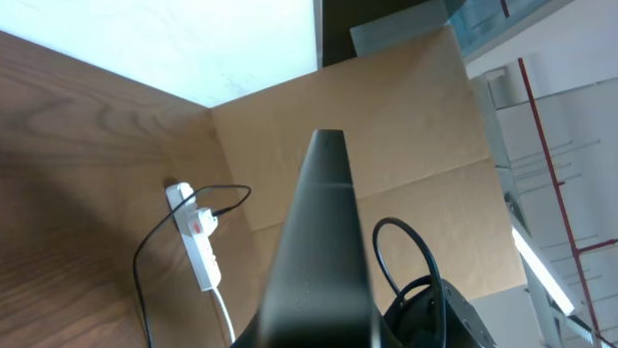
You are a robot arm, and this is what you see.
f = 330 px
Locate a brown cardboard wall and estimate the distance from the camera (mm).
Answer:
<410, 143>, 981 mm
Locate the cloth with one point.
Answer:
I can't spot any cloth.
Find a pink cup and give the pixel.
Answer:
I can't tell, because I don't see any pink cup.
